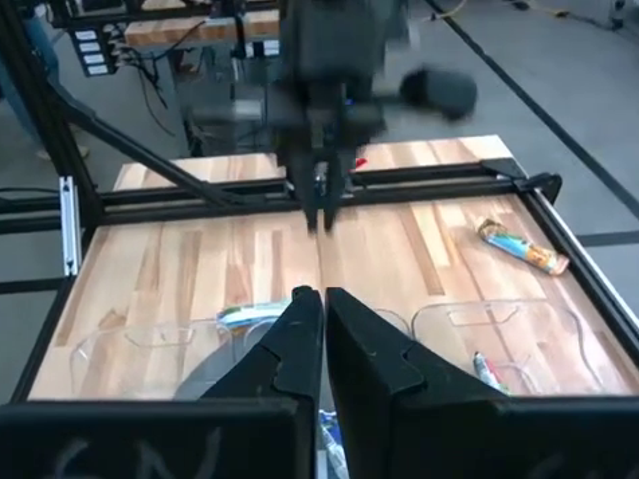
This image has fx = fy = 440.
[request] Is the surface at 469,269 set back farther from the camera than the surface at 610,70?
[reply] No.
[request] What's the distance from my viewpoint to the surface at 51,345?
[reply] 21.9 in.
[request] At what distance from the camera does the surface at 575,273 appear?
[reply] 25.2 in.
